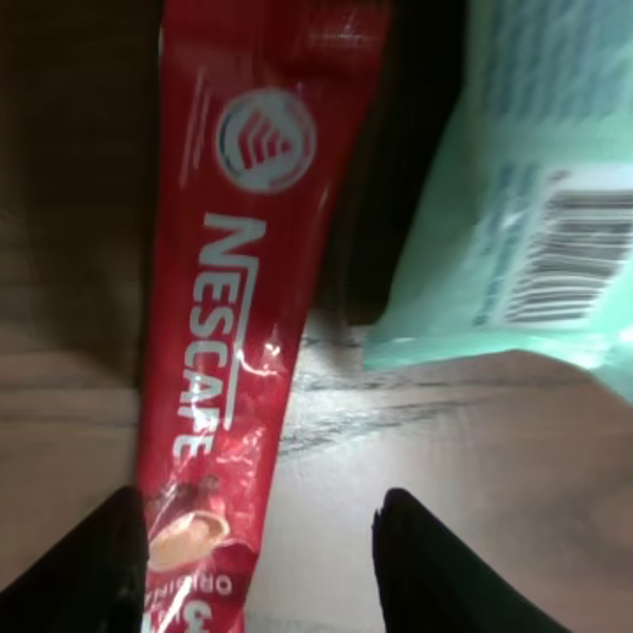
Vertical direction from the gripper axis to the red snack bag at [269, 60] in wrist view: Up.
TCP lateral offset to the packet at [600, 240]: Right by 48 mm.
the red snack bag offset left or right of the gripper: Right by 3 mm.
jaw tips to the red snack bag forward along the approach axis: 18 mm.
